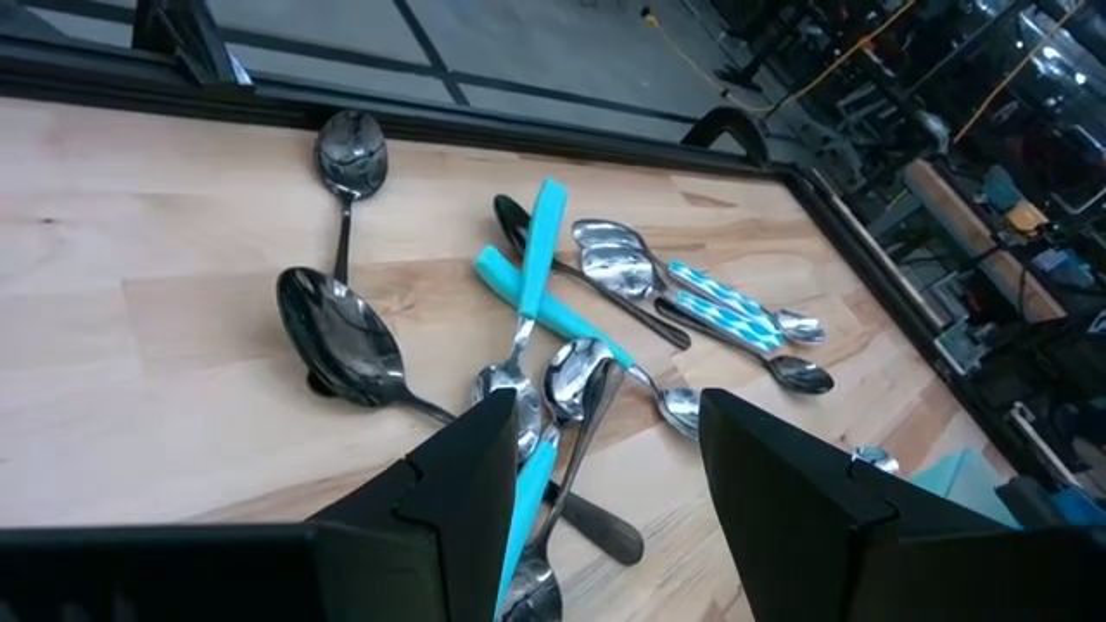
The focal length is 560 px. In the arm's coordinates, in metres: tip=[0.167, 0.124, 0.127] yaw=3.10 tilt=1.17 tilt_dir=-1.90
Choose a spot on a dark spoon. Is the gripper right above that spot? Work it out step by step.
Dark spoon: at (512, 216)
Spot straight below the gripper: (369, 594)
Error right in the picture ≈ 0.031 m
Error up in the picture ≈ 0.212 m
Picture right, in the arm's axes = (cos(yaw), sin(yaw)) = (cos(3.10), sin(3.10)) = (-0.999, 0.042)
Picture up, in the arm's axes = (-sin(yaw), cos(yaw)) = (-0.042, -0.999)
Move = error right * picture right + error up * picture up = 0.031 * (-0.999, 0.042) + 0.212 * (-0.042, -0.999) = (-0.040, -0.210) m
New position = tip + move = (0.167, 0.124) + (-0.040, -0.210) = (0.127, -0.086) m
Distance to move = sqrt((-0.040)^2 + (-0.210)^2) = 0.214 m
Lined up (within 0.02 m)? 0.214 >= 0.02, so no
